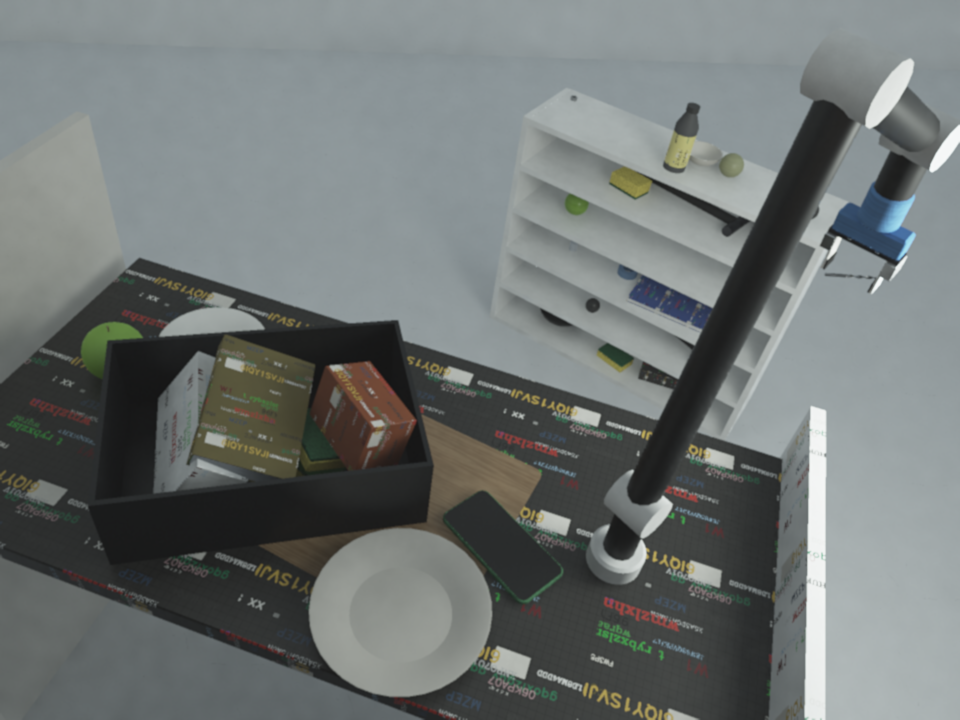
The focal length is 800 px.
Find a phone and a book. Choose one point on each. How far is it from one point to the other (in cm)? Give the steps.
Phone: pixel (503, 546), depth ≈ 101.4 cm
Book: pixel (253, 412), depth ≈ 97.3 cm
Offset in the image plane ≈ 35.1 cm
Depth offset = 101.4 − 97.3 = 4.1 cm
Distance = √(offset in the image plane² + depth offset²) = √(35.1² + 4.1²) = 35.3 cm
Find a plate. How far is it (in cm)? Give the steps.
Position in the image: (400, 612)
Edge pixels: (309, 612), (491, 612)
Size in the image = 491 − 309 = 182 px
Actual size ≈ 20.9 cm
Depth = focal length × actual size / size in the image = 800 × 20.9 / 182 = 91.9 cm
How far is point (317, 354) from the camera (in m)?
1.129
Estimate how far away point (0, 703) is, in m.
1.418
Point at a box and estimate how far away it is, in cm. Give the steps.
Position in the image: (361, 416)
Edge pixels: (328, 441), (392, 390)
Size in the image = √((392 − 328)² + (441 − 390)²) = 82 px
Actual size ≈ 10.3 cm
Depth = focal length × actual size / size in the image = 800 × 10.3 / 82 = 100.5 cm
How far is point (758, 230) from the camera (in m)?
0.692
